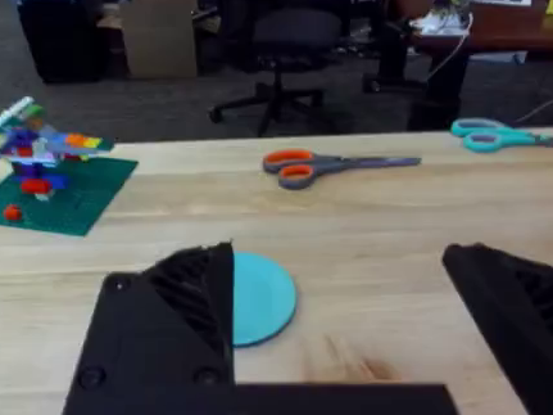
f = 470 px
The estimated depth of the point at (x=261, y=288) from the camera is 45.1 cm.
The estimated depth of the cyan plate at (x=261, y=298) from the camera is 44.1 cm.
The estimated depth of the point at (x=527, y=198) from the camera is 58.9 cm.
The estimated depth of the point at (x=75, y=258) from the camera is 48.4 cm.
The estimated depth of the point at (x=207, y=48) from the camera is 357.8 cm.
